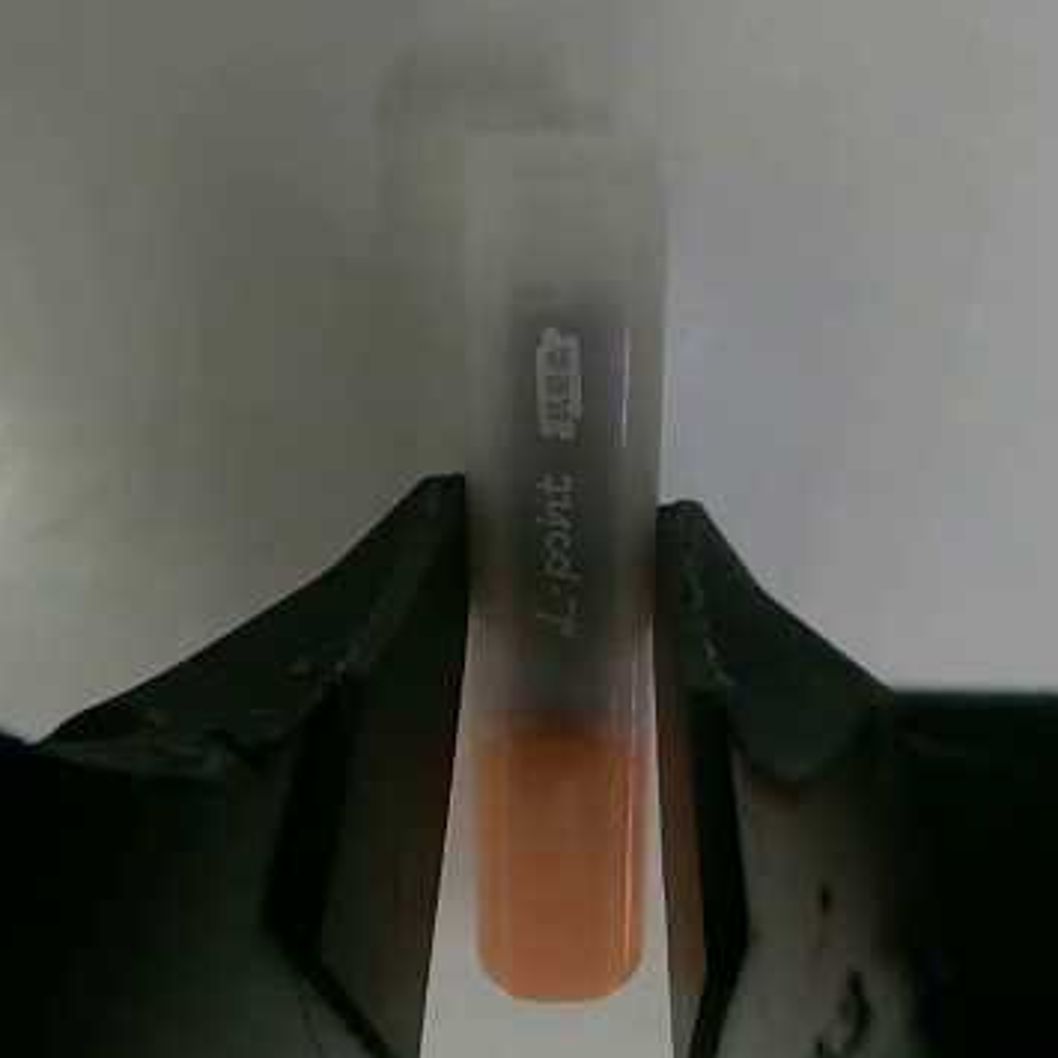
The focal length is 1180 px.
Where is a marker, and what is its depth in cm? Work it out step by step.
Pixel: (564, 210)
Edge pixels: (562, 1000), (566, 135)
Size in the image = √((566 - 562)² + (1000 - 135)²) = 865 px
Actual size ≈ 11.4 cm
Distance from the camera = focal length × actual size / size in the image = 1180 × 11.4 / 865 = 15.6 cm
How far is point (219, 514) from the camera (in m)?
0.149
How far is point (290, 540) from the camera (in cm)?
15.4
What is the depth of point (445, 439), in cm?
15.9
